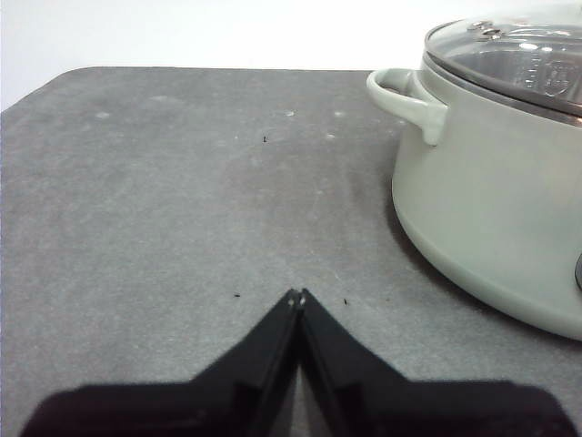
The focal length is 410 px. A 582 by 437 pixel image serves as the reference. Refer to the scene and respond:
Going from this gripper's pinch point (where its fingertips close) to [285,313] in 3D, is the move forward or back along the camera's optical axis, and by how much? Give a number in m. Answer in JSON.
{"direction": "back", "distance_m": 0.022}

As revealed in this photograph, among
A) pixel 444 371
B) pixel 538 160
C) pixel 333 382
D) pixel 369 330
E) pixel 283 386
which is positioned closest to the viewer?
pixel 333 382

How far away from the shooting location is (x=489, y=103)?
0.676 ft

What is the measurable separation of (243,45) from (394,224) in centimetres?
49.5

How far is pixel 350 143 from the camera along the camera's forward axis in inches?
18.42

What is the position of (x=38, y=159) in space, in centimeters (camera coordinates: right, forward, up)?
(-26.6, 42.6, 6.1)

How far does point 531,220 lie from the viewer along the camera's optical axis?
20.7 cm

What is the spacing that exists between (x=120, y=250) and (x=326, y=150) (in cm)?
23.8

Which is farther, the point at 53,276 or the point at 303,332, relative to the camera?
the point at 53,276

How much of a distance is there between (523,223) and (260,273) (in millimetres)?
167

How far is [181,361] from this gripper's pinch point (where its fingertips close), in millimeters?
132

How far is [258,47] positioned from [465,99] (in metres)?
0.55

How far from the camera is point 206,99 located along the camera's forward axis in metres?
0.58

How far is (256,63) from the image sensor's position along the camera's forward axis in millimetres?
715

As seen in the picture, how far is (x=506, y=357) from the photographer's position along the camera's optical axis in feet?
0.78

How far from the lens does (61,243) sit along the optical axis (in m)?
0.32

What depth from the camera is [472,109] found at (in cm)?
21.5

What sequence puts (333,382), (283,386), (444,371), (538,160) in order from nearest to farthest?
1. (333,382)
2. (283,386)
3. (538,160)
4. (444,371)

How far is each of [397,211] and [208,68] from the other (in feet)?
1.70

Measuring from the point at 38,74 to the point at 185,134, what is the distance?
437mm

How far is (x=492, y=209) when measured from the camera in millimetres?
220

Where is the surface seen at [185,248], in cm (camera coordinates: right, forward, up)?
(-8.5, 31.3, -2.3)

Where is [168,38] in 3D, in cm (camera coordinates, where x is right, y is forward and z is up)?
(-21.6, 69.3, 30.1)

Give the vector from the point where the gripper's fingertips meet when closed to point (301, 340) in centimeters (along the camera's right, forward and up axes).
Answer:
(0.1, -2.2, -0.6)

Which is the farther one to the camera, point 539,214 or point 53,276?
point 53,276

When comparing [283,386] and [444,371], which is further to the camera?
[444,371]

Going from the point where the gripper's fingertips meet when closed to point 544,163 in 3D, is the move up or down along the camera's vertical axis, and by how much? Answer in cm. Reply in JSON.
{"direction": "up", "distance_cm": 5.3}
